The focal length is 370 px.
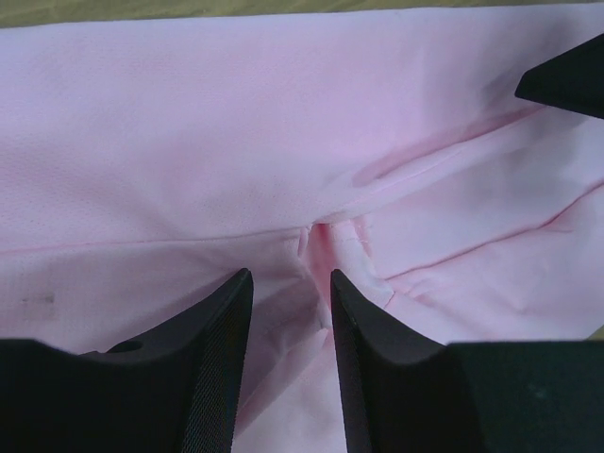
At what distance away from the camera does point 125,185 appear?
0.128 meters

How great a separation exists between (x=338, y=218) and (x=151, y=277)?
3.17 inches

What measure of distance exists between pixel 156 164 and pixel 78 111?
0.029 metres

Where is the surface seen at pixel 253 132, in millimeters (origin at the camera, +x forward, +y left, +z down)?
(151, 21, -40)

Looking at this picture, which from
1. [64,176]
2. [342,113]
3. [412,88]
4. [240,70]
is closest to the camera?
[64,176]

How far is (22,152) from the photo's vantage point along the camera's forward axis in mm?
114

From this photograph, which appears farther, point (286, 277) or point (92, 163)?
point (286, 277)

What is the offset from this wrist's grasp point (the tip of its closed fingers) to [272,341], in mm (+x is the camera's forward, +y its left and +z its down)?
(9, 7, 28)

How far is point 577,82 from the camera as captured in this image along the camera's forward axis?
0.173 metres

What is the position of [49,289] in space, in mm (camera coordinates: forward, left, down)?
(121, 84, 19)

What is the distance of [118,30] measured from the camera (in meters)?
0.130

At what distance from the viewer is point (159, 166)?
132 millimetres

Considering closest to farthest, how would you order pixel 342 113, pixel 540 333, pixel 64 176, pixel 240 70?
pixel 64 176, pixel 240 70, pixel 342 113, pixel 540 333

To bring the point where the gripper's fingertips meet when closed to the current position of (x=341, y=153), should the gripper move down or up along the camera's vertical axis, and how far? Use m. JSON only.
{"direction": "up", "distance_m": 0.055}

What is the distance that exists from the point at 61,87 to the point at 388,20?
6.11 inches

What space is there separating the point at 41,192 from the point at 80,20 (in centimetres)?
6.1

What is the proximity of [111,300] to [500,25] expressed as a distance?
0.267 meters

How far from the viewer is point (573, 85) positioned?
173 millimetres

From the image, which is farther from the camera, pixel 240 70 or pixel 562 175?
pixel 562 175

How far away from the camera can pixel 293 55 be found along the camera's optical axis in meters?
0.163

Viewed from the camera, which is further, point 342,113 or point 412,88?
point 412,88

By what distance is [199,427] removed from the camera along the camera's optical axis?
0.076 m

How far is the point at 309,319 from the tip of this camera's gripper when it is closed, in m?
0.026

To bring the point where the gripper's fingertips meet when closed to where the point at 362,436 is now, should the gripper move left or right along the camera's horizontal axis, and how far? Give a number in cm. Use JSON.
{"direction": "right", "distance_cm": 1.7}

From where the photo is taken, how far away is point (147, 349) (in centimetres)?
7.0

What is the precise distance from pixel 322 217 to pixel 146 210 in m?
0.071

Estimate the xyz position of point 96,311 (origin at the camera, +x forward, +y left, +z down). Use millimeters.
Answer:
(128, 72, 28)
